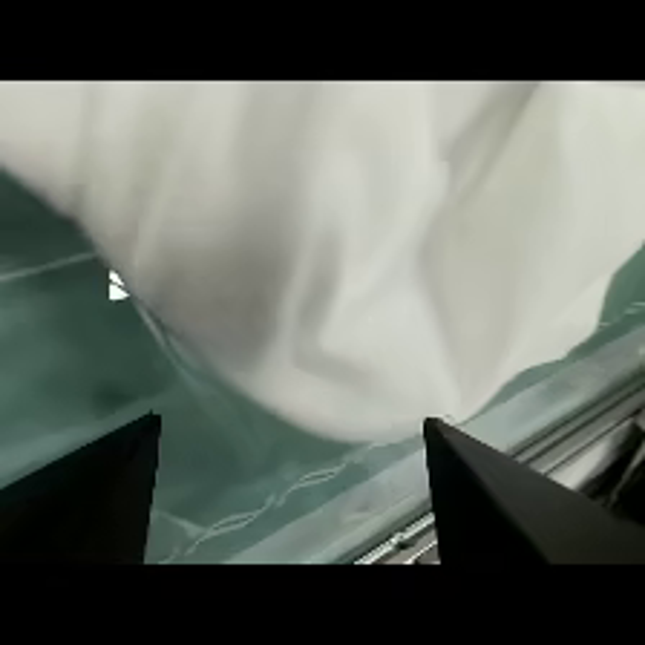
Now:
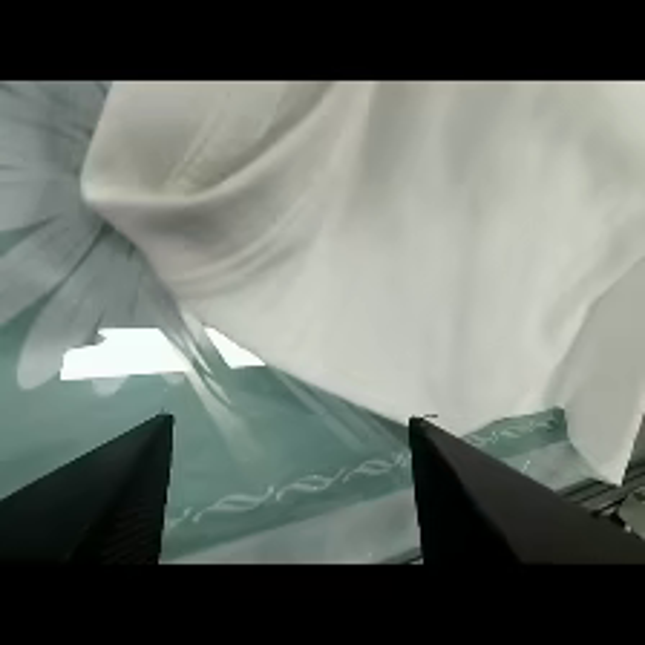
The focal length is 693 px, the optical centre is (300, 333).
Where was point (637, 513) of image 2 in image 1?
out of view
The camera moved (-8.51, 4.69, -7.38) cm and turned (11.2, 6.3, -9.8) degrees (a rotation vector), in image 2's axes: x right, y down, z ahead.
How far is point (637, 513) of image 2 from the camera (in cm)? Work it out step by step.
Match in image 1: out of view, so can't triangulate
Depth ~ 48.4 cm
